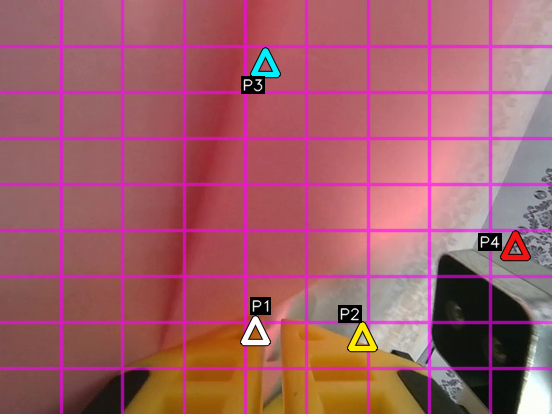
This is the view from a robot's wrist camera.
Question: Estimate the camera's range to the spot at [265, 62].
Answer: 6.7 cm

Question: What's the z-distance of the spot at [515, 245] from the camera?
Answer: 53.4 cm

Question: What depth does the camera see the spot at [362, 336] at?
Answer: 19.2 cm

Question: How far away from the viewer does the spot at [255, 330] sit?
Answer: 8.1 cm

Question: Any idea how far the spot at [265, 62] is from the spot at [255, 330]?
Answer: 6.0 cm

